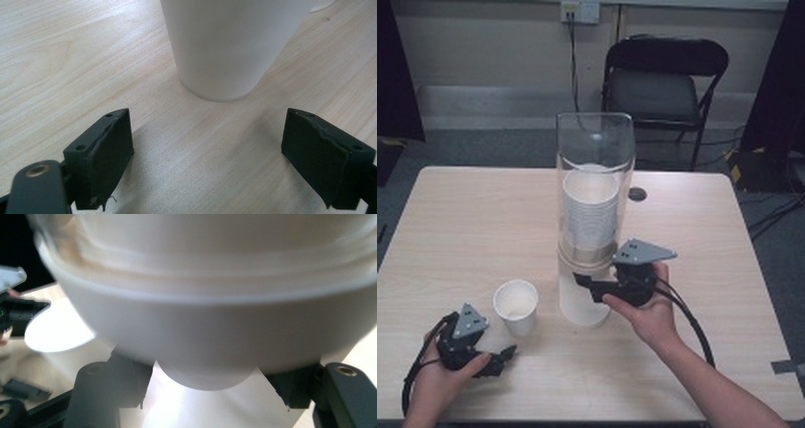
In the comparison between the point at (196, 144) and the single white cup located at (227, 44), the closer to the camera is the single white cup located at (227, 44).
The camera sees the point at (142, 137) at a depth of 108 mm.
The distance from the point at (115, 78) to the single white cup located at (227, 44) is 82 mm.
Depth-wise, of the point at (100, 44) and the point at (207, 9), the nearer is the point at (207, 9).
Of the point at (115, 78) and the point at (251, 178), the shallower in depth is the point at (251, 178).
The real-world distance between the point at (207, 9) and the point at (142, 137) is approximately 74 mm.
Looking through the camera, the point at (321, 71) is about 131 mm away.
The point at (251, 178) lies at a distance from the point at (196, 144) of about 33 mm.
